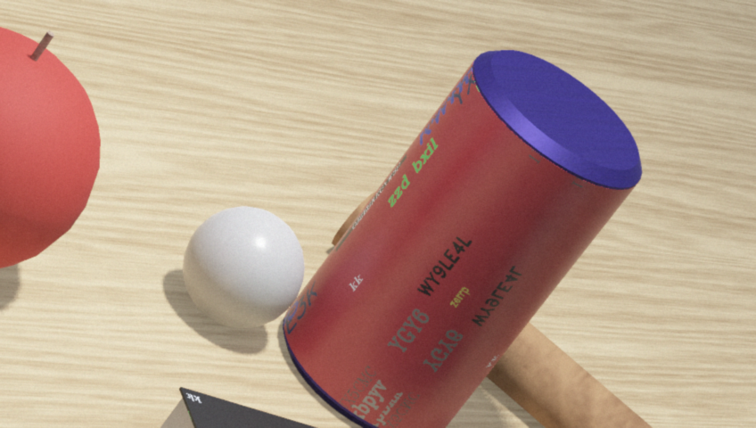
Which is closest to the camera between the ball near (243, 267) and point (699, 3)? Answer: ball near (243, 267)
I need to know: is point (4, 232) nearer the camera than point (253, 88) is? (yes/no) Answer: Yes.
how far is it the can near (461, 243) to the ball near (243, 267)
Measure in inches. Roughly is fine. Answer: 3
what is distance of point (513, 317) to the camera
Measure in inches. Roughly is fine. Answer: 44
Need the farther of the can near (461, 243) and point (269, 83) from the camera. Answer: point (269, 83)
